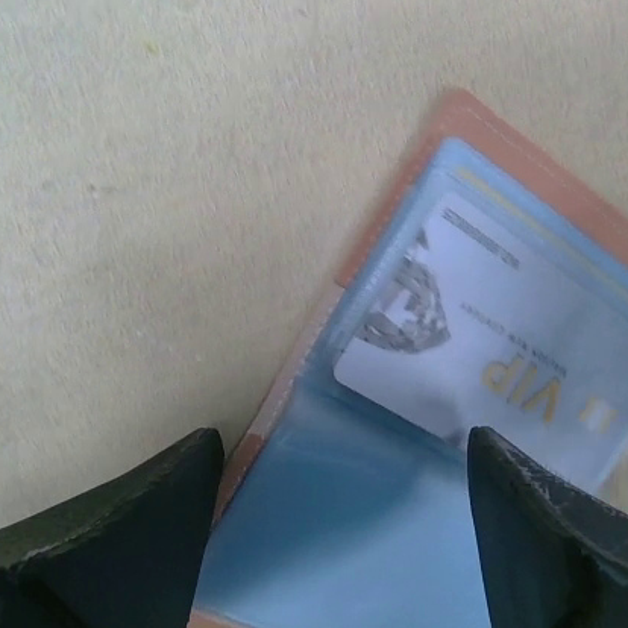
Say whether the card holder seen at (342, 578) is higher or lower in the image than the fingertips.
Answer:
Lower
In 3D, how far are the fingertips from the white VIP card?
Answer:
About 1.8 in
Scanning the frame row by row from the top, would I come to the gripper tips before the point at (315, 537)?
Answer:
Yes
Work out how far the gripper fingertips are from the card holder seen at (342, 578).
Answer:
About 1.7 in
